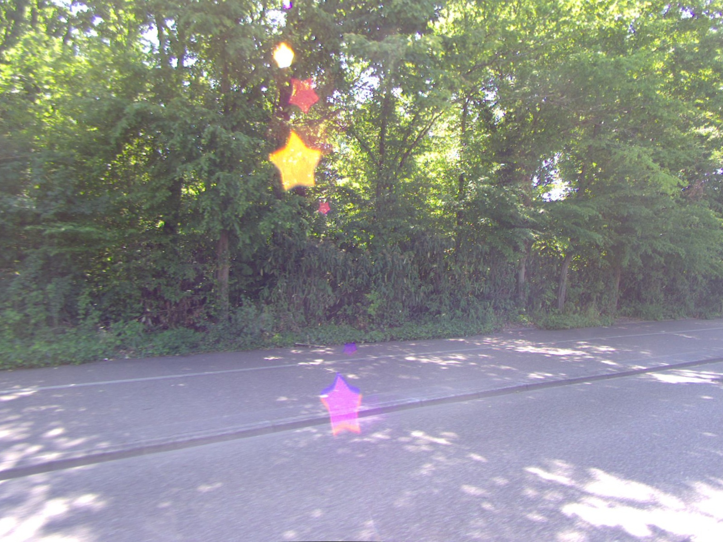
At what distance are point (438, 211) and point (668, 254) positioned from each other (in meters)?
8.32

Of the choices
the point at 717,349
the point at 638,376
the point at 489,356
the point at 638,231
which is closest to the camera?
the point at 638,376

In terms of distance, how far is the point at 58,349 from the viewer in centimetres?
693

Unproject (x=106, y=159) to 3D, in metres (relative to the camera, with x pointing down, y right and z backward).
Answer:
(-2.11, -5.03, -8.52)

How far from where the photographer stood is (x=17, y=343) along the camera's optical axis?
6.77 metres

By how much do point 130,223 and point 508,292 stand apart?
1182cm

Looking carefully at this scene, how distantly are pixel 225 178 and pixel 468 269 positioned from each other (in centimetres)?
968

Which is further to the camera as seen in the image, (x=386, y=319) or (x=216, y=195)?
(x=386, y=319)

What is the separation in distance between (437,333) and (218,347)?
5379 millimetres

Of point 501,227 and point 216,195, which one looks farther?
point 501,227

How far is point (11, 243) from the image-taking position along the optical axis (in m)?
8.35

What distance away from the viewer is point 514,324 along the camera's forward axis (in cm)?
1321

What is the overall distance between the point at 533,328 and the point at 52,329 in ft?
37.4

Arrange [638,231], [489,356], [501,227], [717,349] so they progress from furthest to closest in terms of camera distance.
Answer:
[638,231] → [501,227] → [717,349] → [489,356]

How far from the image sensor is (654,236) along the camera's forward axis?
15269mm

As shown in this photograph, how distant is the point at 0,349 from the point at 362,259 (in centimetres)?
765

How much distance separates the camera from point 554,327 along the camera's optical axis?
509 inches

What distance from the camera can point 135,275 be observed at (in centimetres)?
907

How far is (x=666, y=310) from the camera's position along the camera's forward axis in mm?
17444

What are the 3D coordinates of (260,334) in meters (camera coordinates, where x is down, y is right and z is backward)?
(1.28, -2.13, -9.21)

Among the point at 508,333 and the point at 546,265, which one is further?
the point at 546,265

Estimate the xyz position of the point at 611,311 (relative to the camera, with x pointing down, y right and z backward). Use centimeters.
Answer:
(139, 895, -1648)

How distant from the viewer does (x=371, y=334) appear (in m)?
10.3
